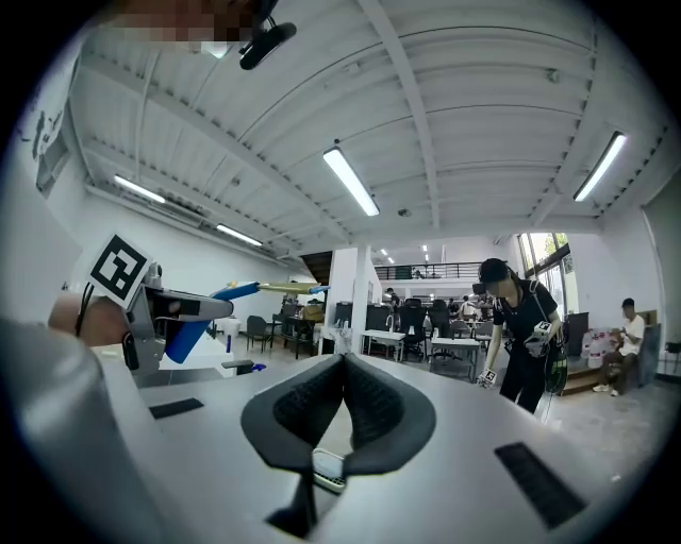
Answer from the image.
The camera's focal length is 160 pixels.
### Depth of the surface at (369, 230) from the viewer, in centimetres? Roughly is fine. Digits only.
378

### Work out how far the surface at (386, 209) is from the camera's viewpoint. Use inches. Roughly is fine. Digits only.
114

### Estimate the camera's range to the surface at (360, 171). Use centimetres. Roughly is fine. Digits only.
207

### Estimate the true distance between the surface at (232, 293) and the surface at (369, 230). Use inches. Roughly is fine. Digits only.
150

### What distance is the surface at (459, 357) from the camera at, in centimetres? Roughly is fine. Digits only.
250

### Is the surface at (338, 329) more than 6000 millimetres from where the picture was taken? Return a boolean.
false

